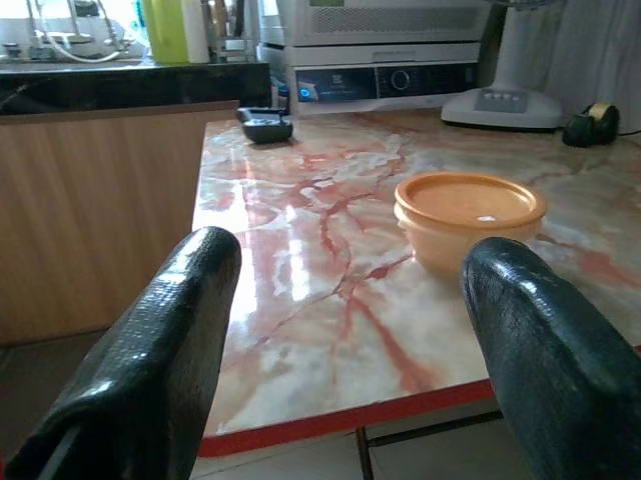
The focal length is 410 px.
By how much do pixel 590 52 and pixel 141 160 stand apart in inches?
44.45

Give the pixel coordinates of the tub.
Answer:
(468, 214)

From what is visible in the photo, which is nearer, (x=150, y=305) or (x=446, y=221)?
(x=150, y=305)

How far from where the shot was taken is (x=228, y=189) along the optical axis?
53.3cm

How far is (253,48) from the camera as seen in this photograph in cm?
117.5

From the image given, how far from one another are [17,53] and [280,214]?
1.388m

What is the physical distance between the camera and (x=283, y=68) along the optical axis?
1105mm

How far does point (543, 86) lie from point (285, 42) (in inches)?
26.13

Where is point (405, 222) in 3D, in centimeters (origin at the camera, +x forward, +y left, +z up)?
(34.7, -6.8, 1.2)

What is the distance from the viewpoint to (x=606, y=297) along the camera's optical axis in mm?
317

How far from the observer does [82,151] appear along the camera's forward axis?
1.069 m

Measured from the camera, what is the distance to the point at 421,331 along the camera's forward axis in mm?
285

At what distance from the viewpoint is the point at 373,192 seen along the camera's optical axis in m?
0.522

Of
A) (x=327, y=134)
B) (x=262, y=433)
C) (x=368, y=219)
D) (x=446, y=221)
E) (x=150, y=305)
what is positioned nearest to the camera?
(x=150, y=305)

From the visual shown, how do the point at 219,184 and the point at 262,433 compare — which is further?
the point at 219,184

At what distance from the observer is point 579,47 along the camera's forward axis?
0.917 m

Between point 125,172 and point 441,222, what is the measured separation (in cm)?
104.6

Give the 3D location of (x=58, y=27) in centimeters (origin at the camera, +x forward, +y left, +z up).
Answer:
(130.8, 85.5, 67.4)
